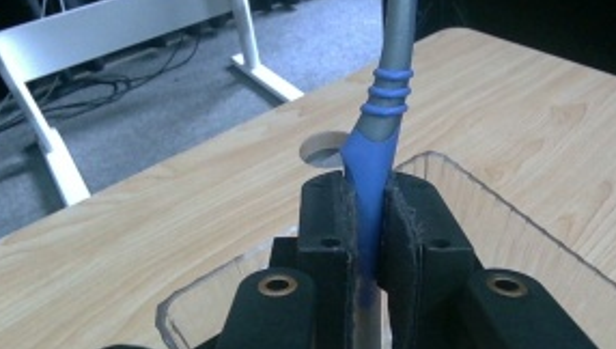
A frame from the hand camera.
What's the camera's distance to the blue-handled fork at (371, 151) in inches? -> About 3.9 inches
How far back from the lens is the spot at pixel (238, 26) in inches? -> About 64.1 inches
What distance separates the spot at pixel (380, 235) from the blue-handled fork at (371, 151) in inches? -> About 0.7 inches
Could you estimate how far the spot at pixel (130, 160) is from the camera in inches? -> About 55.8 inches
